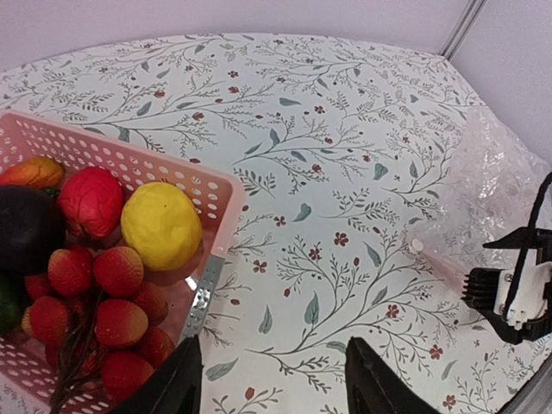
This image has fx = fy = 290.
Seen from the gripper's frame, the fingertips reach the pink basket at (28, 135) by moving 27.3 centimeters to the left, 5.1 centimeters up and 18.7 centimeters forward.
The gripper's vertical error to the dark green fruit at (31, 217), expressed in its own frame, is 0.7 centimeters up.
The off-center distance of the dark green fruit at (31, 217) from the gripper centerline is 17.6 centimeters to the left.
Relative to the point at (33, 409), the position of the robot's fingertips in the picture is higher.
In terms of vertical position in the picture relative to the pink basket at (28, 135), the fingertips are further down.
